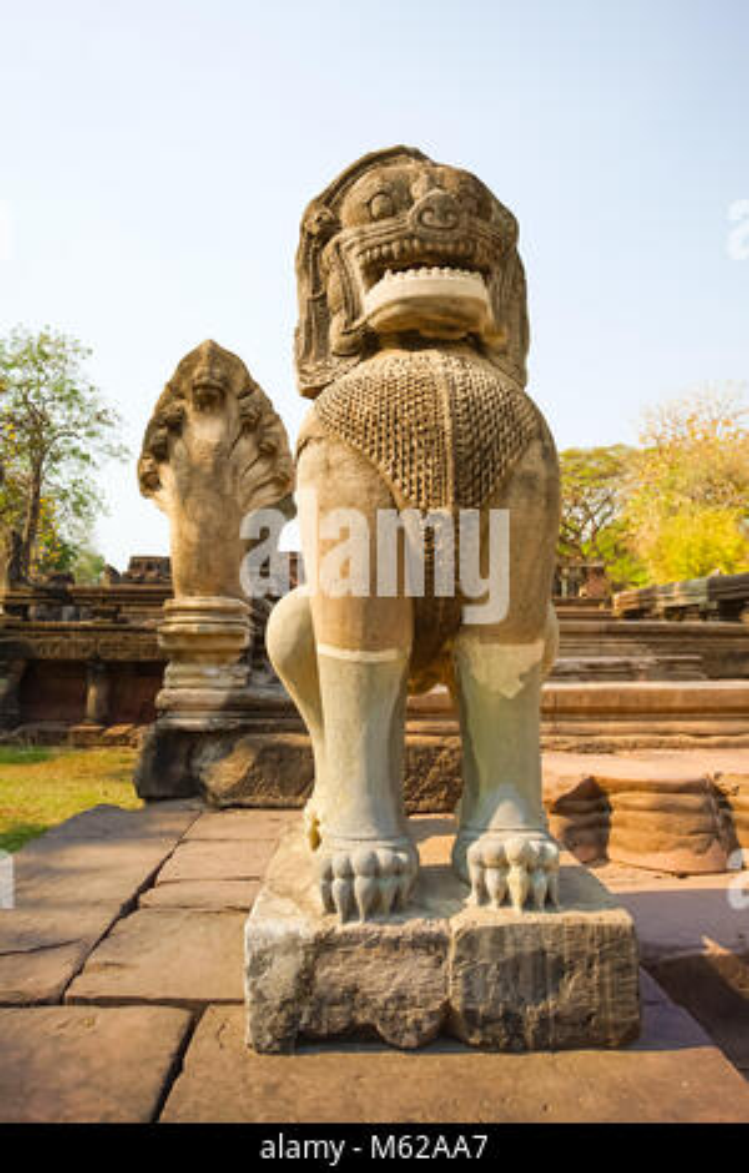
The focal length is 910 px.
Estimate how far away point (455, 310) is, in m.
2.07
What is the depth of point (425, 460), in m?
1.93
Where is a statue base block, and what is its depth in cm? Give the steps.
Pixel: (440, 964)
Endpoints: (245, 954), (635, 974)
Size in pixels = √((635 - 245)² + (974 - 954)²) = 391 px
Actual size ≈ 74.0 cm
Depth = focal length × actual size / size in pixels = 910 × 74.0 / 391 = 172.2 cm
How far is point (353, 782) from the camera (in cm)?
185.9
